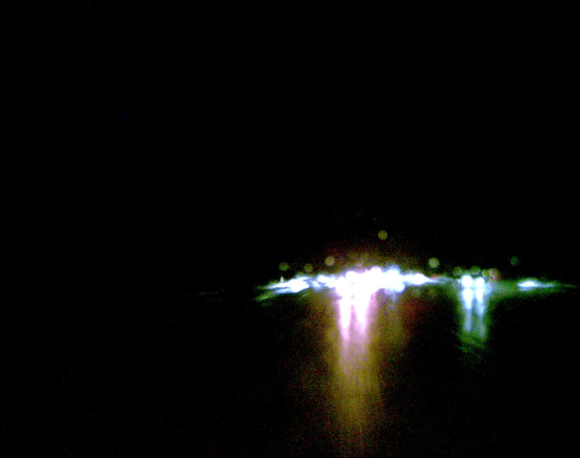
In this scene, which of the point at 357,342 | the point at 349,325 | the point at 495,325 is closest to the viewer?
the point at 357,342

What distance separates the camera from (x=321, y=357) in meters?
9.00

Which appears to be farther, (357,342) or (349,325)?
(349,325)

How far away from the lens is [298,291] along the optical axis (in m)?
39.2

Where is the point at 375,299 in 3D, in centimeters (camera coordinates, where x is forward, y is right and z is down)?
(2886, 565, 461)

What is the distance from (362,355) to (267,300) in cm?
2292

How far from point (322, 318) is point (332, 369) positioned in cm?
967

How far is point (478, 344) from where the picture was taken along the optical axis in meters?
9.39

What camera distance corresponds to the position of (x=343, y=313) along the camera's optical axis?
62.2 ft

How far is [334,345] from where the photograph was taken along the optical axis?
10.3 meters

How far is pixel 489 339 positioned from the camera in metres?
9.91

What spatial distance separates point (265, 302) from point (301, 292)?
9.78m

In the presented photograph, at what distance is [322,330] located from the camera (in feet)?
43.8

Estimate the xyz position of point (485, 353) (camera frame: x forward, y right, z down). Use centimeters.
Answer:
(834, 392, 248)

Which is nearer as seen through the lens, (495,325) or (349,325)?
(495,325)

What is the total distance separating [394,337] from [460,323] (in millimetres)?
3458

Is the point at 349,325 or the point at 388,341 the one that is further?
the point at 349,325

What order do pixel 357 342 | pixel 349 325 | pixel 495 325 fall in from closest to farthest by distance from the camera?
pixel 357 342, pixel 495 325, pixel 349 325

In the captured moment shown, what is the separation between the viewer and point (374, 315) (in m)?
17.6

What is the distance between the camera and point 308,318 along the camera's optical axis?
17942mm

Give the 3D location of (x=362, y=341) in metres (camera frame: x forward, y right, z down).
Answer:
(10.82, 1.79, 2.82)

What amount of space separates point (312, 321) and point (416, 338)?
6028 mm

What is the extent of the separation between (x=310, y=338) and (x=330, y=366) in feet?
12.6
